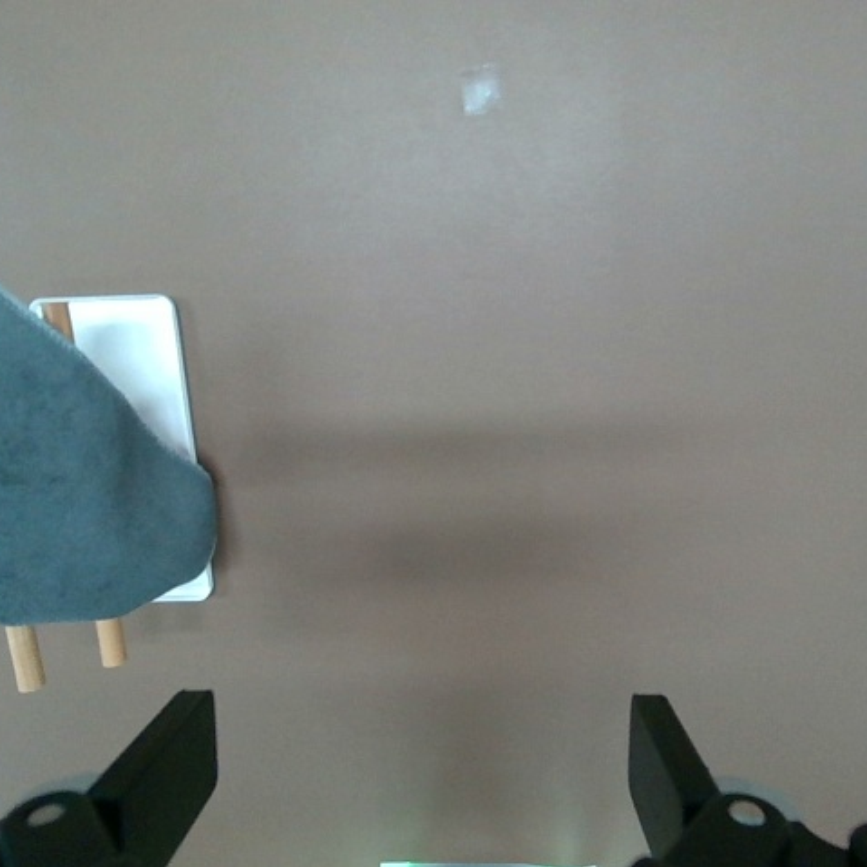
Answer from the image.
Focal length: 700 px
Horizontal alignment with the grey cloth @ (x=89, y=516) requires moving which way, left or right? Left.
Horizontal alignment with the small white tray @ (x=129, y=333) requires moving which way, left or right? Left.
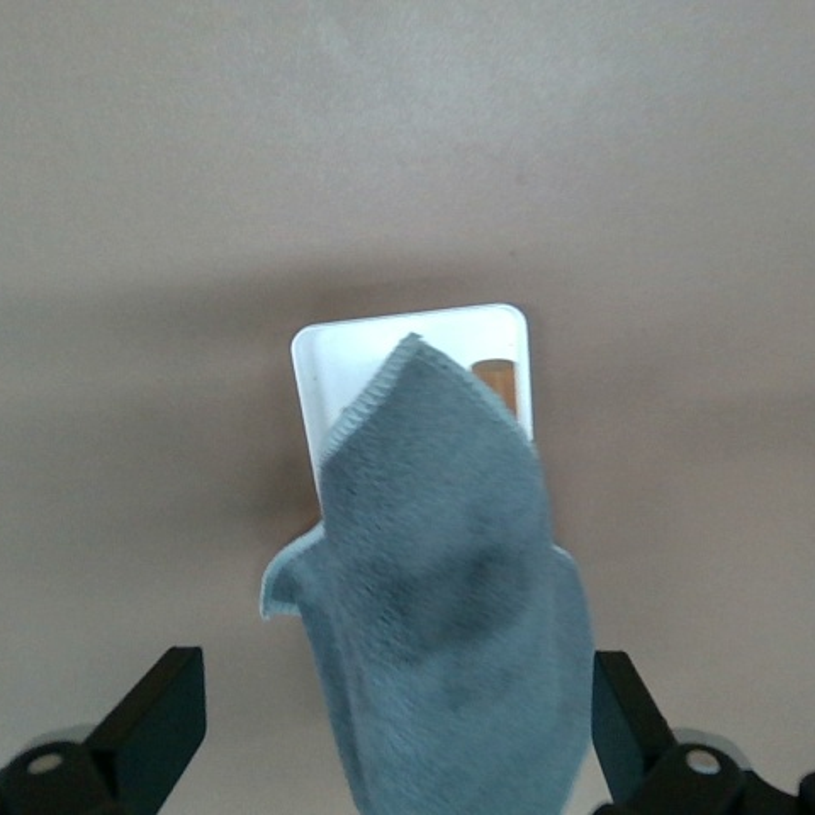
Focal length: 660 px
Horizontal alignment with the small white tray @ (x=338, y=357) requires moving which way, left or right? Left.
